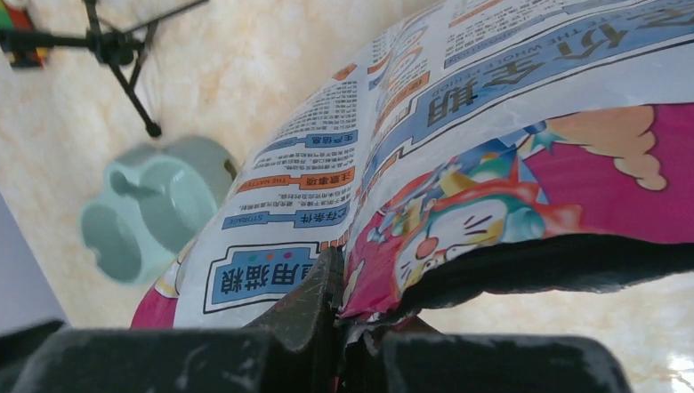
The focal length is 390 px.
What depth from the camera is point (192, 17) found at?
1.439 ft

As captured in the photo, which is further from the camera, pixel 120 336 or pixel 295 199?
pixel 295 199

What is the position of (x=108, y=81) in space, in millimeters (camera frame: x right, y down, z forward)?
(-321, -155, 521)

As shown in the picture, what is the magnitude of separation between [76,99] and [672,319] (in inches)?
29.82

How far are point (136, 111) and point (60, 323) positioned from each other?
0.272 metres

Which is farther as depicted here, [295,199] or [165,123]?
[165,123]

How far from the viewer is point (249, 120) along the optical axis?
44.9 centimetres

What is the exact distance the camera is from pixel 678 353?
33.7 centimetres

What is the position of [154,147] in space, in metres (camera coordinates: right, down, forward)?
(-0.259, -0.066, 0.520)

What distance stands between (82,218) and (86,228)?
2.0 cm

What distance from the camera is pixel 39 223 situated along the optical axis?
696 mm

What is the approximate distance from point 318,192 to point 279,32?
28.2cm

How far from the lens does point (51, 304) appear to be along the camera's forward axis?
2.584 feet

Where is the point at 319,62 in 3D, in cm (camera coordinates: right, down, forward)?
(-2.7, -13.6, 39.4)

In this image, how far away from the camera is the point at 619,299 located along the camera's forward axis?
343mm

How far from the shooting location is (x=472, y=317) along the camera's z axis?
1.340ft

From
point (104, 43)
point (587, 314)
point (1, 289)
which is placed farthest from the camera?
point (1, 289)

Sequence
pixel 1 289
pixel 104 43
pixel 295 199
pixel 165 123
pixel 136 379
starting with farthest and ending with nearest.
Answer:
pixel 1 289 → pixel 165 123 → pixel 104 43 → pixel 295 199 → pixel 136 379

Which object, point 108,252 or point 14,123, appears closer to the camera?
point 108,252

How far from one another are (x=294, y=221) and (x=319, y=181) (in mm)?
25

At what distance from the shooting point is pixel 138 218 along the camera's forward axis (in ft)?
1.647

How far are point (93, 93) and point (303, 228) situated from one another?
0.522m

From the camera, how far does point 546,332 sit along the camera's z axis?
0.380 meters
